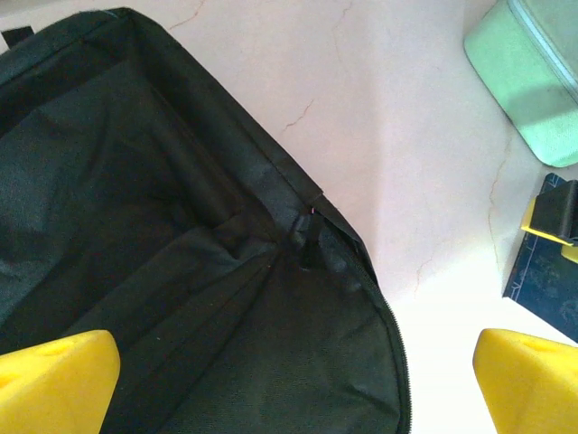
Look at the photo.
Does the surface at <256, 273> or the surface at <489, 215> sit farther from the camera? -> The surface at <489, 215>
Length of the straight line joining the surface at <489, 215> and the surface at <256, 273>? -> 30.0 cm
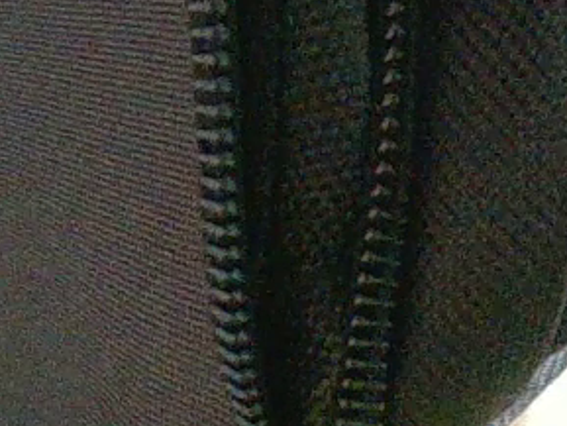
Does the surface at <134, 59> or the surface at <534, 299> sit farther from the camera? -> The surface at <134, 59>
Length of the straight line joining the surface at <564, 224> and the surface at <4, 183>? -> 14.1 cm
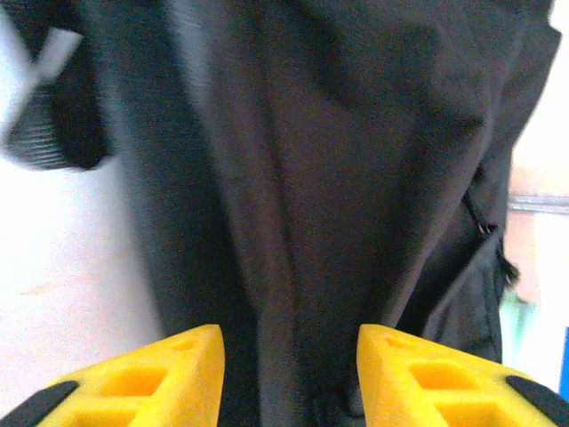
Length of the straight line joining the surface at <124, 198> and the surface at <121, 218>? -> 0.8 cm
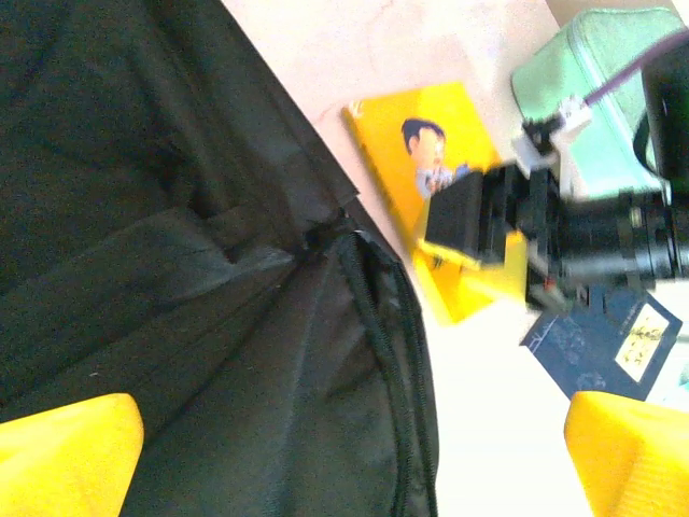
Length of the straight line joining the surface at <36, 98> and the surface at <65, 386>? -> 13.3 cm
